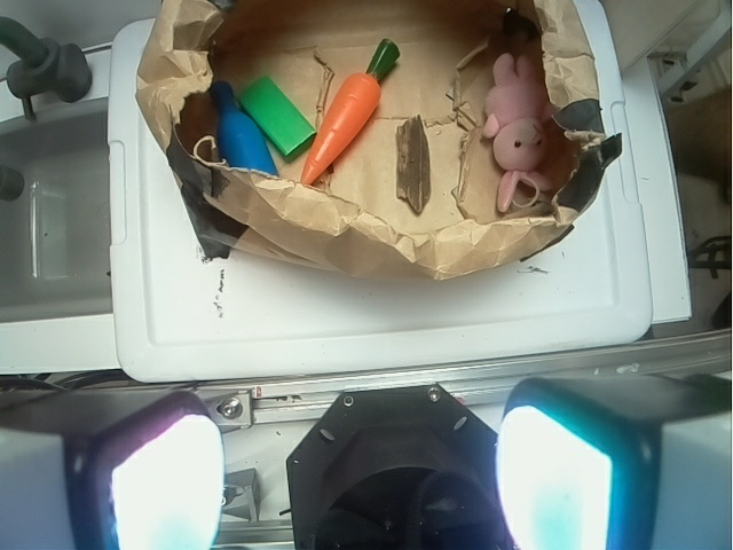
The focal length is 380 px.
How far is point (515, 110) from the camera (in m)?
0.27
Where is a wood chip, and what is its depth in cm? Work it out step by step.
Location: (414, 164)
Opposite edges: (413, 117), (413, 211)
Span in the image = 211 − 117 = 94 px
Real span ≈ 7.4 cm
Depth = focal length × real span ÷ span in the image = 380 × 7.4 ÷ 94 = 29.9 cm
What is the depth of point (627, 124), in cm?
29.5
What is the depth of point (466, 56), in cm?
29.2
